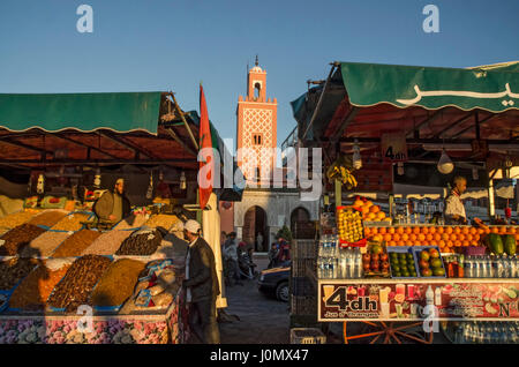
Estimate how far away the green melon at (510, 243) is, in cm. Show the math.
Edges: (509, 234), (511, 256)
Real size ≈ 25.5 cm
Apparent size = √((511 − 509)² + (256 − 234)²) = 22 px
Focal length ≈ 330 px
Distance = focal length × real size ÷ apparent size = 330 × 25.5 ÷ 22 = 382.5 cm
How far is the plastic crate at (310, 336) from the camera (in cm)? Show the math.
Edges: (289, 335), (325, 335)
Real size ≈ 40.4 cm
Apparent size = 325 − 289 = 36 px
Distance = focal length × real size ÷ apparent size = 330 × 40.4 ÷ 36 = 370.3 cm
